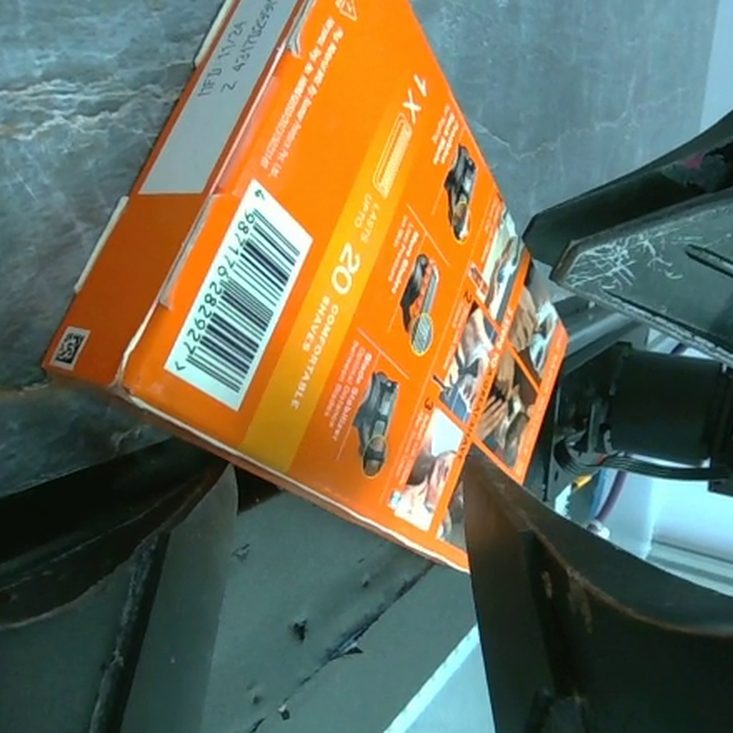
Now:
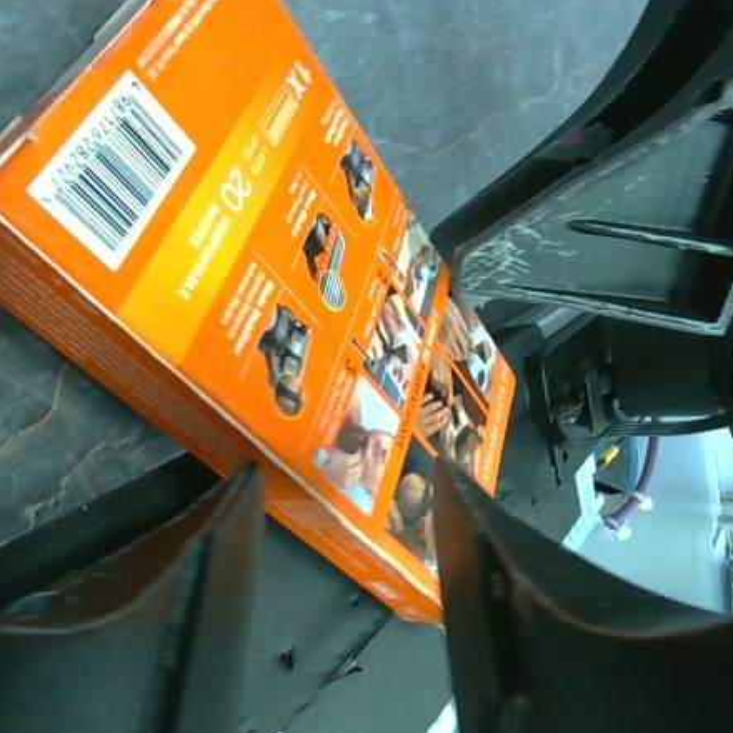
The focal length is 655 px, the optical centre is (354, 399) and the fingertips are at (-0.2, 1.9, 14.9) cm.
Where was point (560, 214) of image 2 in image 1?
[682, 235]
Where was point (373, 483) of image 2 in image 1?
[434, 500]
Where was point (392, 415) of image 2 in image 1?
[457, 433]
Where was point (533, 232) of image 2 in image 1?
[651, 246]
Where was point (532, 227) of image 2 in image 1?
[651, 241]
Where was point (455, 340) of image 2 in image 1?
[523, 329]
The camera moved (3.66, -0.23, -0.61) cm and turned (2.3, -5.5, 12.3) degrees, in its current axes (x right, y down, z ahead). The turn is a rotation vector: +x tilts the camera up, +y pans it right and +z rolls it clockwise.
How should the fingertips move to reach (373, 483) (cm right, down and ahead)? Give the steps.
Match in image 1: (434, 500)
Lens distortion: small
Without the rotation = (434, 500) rotated by (-2.3, 5.5, -12.3) degrees = (522, 502)
Parallax in x = 522 - 373 = 149 px
Pixels from centre = 522 - 354 = 168 px
Depth = (focal length * move right - pixels from centre * move ahead) / parallax = (655 * 3.66 - 168 * (-0.61)) / 149 = (2397.3 - (-102.48)) / 149 = 2499.78 / 149 = 16.8 cm
Right of the camera = (x - centre x) * depth / focal length = (373 - 354) * 16.8 / 655 = 0.5 cm
Down from the camera = (y - centre y) * depth / focal length = (483 - 399) * 16.8 / 655 = 2.2 cm
Offset = (right, down, depth) - fingertips = (0.5, 2.2, 16.8) - (-0.2, 1.9, 14.9) = (0.7, 0.3, 1.9) cm
Between the fingers? maybe
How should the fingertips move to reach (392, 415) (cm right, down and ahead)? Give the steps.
Match in image 1: (457, 433)
Lens distortion: small
Without the rotation = (457, 433) rotated by (-2.3, 5.5, -12.3) degrees = (530, 430)
Parallax in x = 530 - 392 = 138 px
Pixels from centre = 530 - 354 = 176 px
Depth = (focal length * move right - pixels from centre * move ahead) / parallax = (655 * 3.66 - 176 * (-0.61)) / 138 = (2397.3 - (-107.36)) / 138 = 2504.66 / 138 = 18.1 cm
Right of the camera = (x - centre x) * depth / focal length = (392 - 354) * 18.1 / 655 = 1.1 cm
Down from the camera = (y - centre y) * depth / focal length = (415 - 399) * 18.1 / 655 = 0.4 cm
Offset = (right, down, depth) - fingertips = (1.1, 0.4, 18.1) - (-0.2, 1.9, 14.9) = (1.3, -1.5, 3.2) cm
Between the fingers? no
